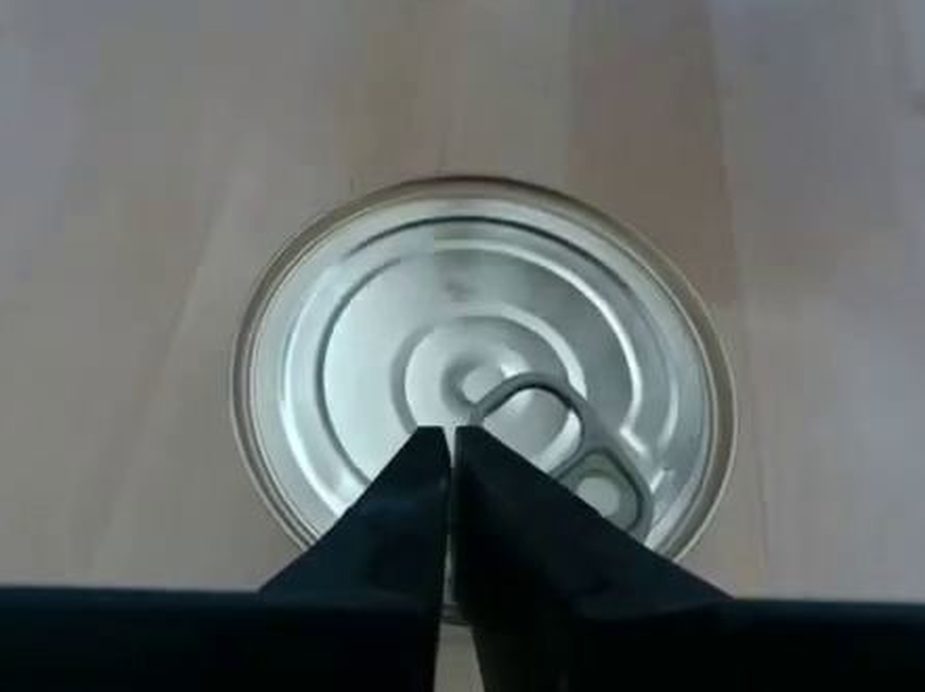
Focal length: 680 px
The sideways correction needed to align the end effector with the can at (462, 282) is 7 mm to the right.
The approach depth from the fingertips to the can at (462, 282) is about 28 mm.
The TCP, moving up or down in the tool frame to center on the can at (462, 282), needs to go 23 mm up.
